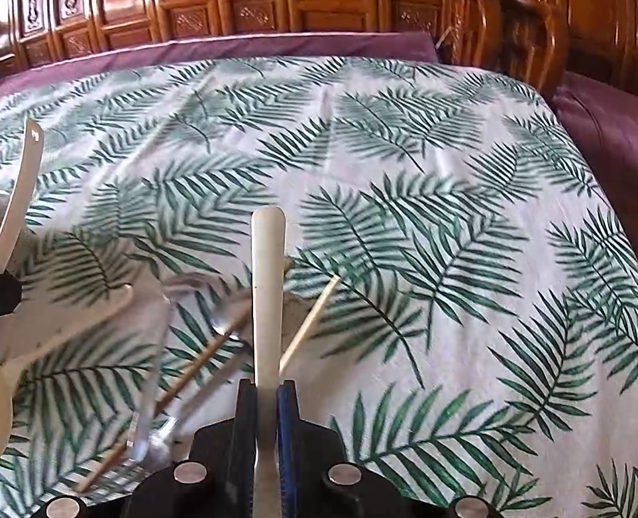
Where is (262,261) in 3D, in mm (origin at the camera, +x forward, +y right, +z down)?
(129, -18, 1)

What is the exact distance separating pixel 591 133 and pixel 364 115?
53.3cm

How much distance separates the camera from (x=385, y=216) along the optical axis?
0.319 metres

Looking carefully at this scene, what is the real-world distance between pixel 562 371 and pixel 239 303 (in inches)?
8.51

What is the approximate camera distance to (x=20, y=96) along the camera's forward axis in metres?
0.639

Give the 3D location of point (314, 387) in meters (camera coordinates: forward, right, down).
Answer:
(0.219, -0.002, 0.071)

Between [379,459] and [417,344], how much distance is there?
7.5cm

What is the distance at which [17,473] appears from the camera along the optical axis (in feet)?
0.549

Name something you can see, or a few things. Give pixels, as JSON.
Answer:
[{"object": "white-handled fork", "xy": [265, 269]}]

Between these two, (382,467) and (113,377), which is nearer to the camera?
(382,467)

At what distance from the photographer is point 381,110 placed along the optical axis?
0.452 meters

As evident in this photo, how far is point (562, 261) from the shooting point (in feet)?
0.940

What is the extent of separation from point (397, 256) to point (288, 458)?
220 mm

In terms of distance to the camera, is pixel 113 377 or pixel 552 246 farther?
pixel 552 246

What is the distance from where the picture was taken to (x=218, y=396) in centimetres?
21.4

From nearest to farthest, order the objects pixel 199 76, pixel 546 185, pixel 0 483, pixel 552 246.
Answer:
pixel 0 483
pixel 552 246
pixel 546 185
pixel 199 76

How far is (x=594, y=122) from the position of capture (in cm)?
66.1

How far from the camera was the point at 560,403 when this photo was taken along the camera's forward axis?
206 millimetres
